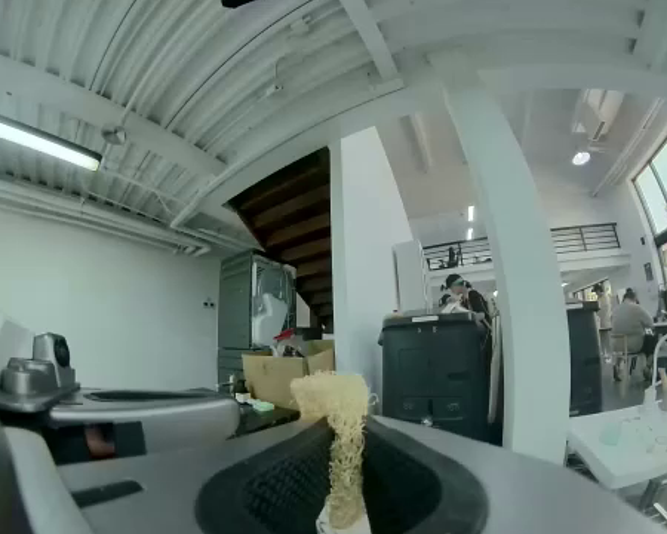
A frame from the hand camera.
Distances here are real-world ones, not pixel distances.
The Euclidean distance from pixel (x=314, y=180) to pixel (x=475, y=203) measures 4.6 metres.
Of pixel (x=183, y=285) and pixel (x=147, y=373), the more remote from the camera is pixel (x=183, y=285).
Of pixel (x=314, y=180) and pixel (x=472, y=149), the one in front from the camera's view is pixel (x=472, y=149).
